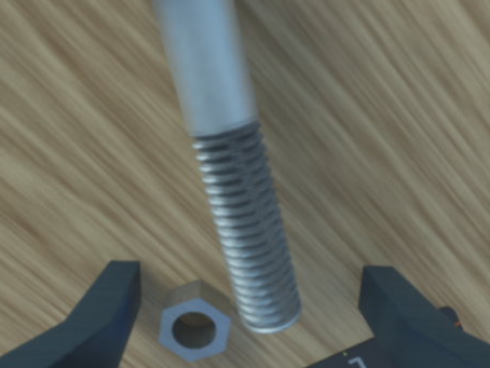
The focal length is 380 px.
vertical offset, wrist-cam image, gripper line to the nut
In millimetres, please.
Shift 15 mm down to line up.
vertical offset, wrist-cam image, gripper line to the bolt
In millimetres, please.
Shift 57 mm up to line up.
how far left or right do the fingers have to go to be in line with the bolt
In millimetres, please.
11 mm to the left to line up with the bolt.
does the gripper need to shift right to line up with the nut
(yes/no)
No
